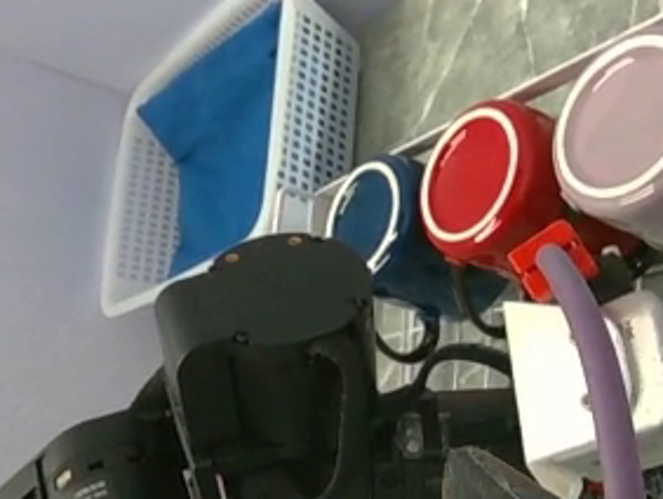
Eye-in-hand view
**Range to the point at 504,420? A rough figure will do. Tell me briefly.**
It's roughly 318 mm from the lens.

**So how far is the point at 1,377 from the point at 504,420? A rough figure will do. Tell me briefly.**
About 706 mm, straight-line.

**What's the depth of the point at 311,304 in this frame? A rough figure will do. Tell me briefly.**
It's 294 mm away.

